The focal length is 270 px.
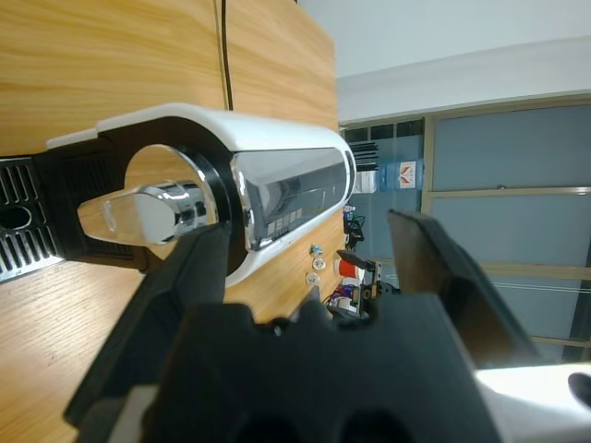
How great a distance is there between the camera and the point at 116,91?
0.27m

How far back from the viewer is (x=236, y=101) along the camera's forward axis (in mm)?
448

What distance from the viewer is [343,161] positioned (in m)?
0.25

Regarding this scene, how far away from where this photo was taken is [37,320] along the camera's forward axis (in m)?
0.22

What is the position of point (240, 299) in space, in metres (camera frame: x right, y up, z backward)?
(-0.107, -0.106, -0.482)

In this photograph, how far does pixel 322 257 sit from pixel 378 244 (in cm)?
173.6

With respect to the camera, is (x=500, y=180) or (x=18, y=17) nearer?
(x=18, y=17)

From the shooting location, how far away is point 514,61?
4.958 ft

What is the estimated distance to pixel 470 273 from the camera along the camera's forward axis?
0.08 metres

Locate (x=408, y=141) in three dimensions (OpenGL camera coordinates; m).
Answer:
(0.837, 0.764, -2.143)

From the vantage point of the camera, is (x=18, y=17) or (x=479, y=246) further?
(x=479, y=246)

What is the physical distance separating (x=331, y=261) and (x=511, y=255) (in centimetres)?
194.0

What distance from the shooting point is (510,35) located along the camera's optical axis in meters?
1.39

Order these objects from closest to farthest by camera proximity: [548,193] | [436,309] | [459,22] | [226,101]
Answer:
[436,309]
[226,101]
[459,22]
[548,193]

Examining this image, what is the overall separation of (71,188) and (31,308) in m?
0.11

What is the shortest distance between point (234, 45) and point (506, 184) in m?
2.27

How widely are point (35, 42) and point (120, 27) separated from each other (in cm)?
9.1

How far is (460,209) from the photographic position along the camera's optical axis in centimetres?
217.6

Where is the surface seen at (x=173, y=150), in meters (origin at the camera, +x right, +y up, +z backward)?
(-0.068, 0.047, -0.144)

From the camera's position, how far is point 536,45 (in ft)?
4.76

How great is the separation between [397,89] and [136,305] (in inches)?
81.45

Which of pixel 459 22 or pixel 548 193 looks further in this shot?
pixel 548 193

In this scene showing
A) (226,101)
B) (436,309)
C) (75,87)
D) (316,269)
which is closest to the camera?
(436,309)
